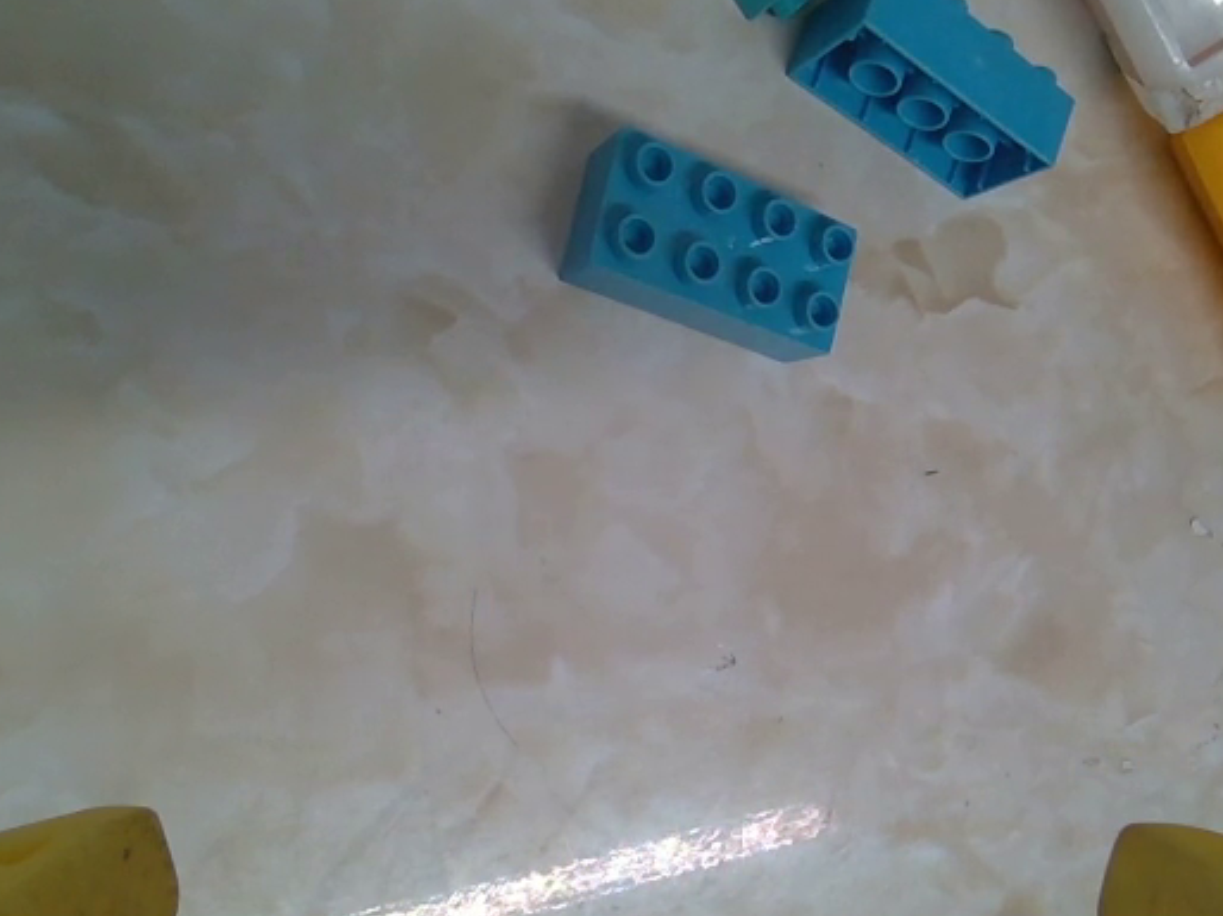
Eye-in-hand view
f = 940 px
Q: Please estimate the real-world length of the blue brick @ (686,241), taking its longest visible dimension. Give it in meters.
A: Probably 0.07 meters.
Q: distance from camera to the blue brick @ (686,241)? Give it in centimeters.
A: Maybe 21 centimeters.
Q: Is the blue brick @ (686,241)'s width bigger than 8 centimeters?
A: No
